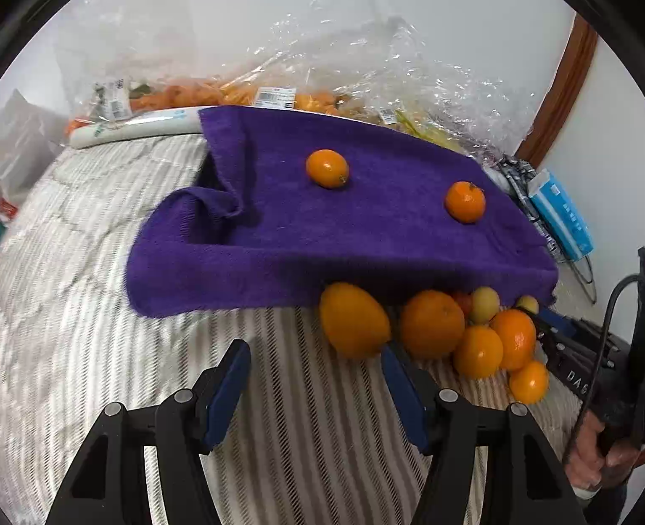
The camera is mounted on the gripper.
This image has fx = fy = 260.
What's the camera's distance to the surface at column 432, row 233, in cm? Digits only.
21.6

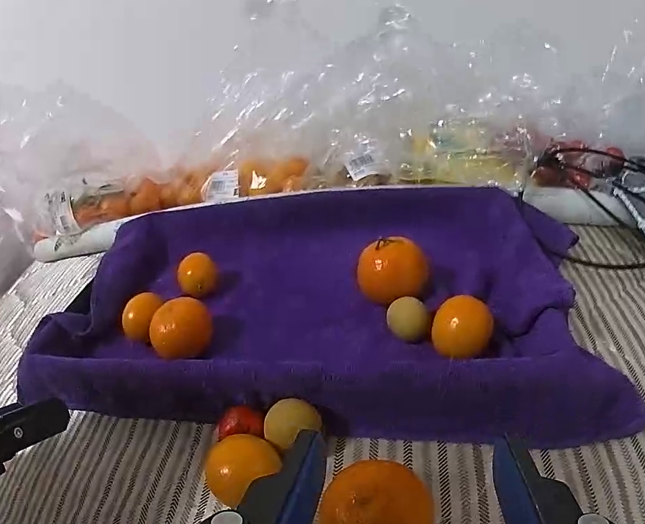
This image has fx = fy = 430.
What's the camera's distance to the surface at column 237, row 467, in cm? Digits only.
15.5

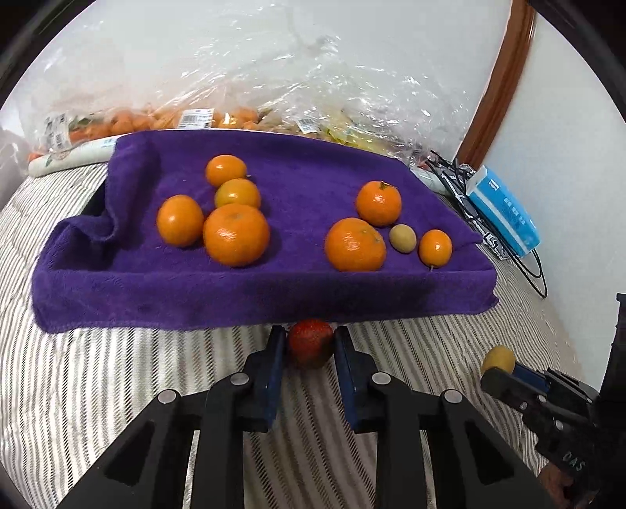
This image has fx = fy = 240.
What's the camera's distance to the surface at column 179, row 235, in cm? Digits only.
13.3

